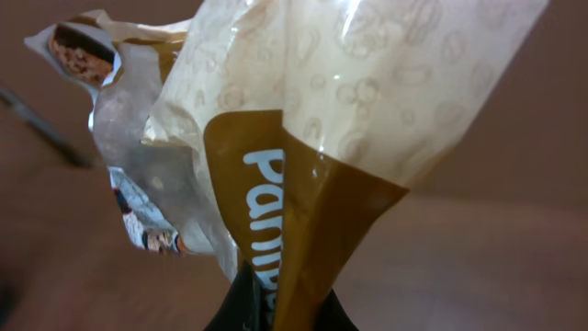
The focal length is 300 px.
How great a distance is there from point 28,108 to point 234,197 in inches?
33.04

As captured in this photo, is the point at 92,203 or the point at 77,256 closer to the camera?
the point at 77,256

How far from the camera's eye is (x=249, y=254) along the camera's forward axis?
0.253 feet

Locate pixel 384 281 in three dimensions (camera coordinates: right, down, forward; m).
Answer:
(0.132, 0.167, 0.422)

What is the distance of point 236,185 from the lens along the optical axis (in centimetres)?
7.6

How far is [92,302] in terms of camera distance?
0.498 m

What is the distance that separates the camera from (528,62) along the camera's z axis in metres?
0.306

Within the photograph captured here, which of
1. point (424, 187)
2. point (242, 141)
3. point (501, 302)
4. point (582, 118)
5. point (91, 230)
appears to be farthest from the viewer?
point (91, 230)

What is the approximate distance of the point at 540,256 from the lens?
40.0cm

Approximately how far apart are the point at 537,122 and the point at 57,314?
0.766m

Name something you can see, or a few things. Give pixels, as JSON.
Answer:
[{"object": "cream-and-brown snack bag", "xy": [322, 110]}]

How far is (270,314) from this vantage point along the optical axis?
62 mm

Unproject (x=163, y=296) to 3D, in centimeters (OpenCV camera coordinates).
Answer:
(-20.6, 21.4, 47.9)

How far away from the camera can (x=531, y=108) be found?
34.3 cm

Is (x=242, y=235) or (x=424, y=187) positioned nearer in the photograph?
(x=242, y=235)

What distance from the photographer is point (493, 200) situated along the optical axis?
1.530ft

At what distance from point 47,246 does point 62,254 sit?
5.5 cm

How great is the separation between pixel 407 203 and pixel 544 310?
8.26 inches
